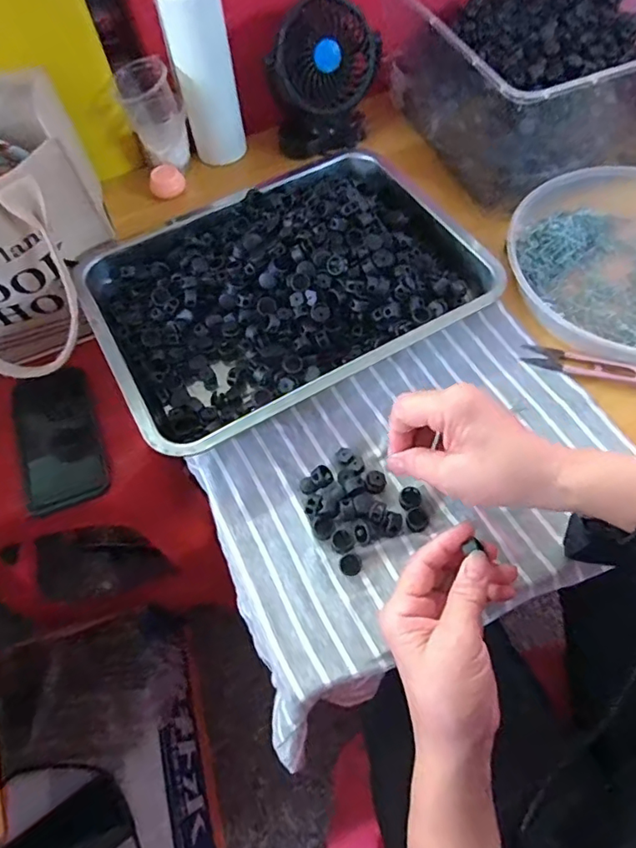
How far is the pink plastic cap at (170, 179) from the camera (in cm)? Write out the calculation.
Endpoints: (149, 182), (186, 182)
Actual size ≈ 4.2 cm
Size in the image = 186 − 149 = 37 px
Focal length ≈ 530 px
Distance from the camera = focal length × actual size / size in the image = 530 × 4.2 / 37 = 60.2 cm
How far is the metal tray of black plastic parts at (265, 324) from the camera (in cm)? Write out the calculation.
Endpoints: (128, 409), (472, 237)
Actual size ≈ 36.2 cm
Size in the image = √((472 − 128)² + (409 − 237)²) = 385 px
Distance from the camera = focal length × actual size / size in the image = 530 × 36.2 / 385 = 49.8 cm
